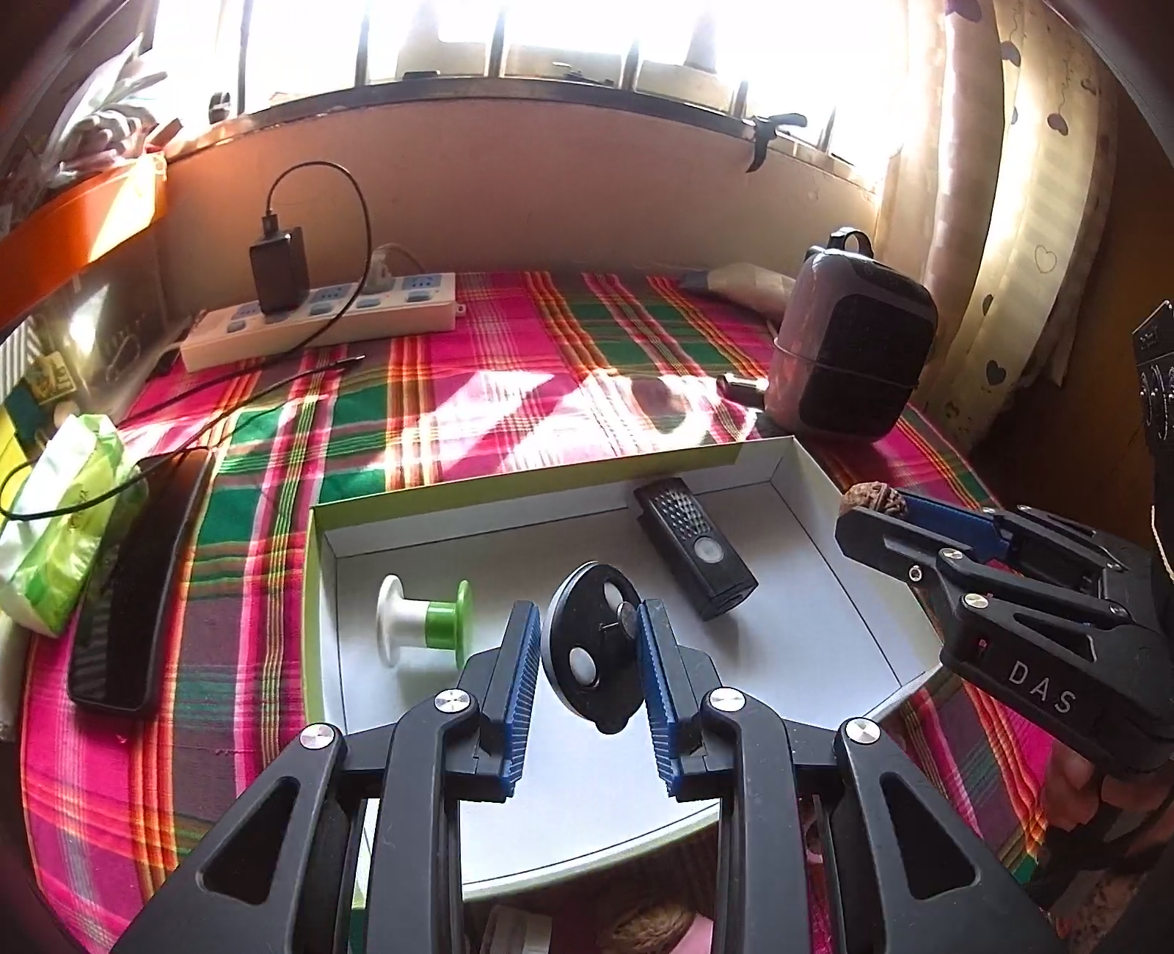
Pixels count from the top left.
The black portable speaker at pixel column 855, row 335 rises 13 centimeters from the work surface.
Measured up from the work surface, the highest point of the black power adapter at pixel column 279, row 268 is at 10 centimeters.
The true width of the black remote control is 3 centimeters.
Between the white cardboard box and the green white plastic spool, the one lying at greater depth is the white cardboard box.
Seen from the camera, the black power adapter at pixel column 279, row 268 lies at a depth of 26 centimeters.
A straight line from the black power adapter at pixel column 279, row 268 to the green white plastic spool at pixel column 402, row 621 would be 31 centimeters long.
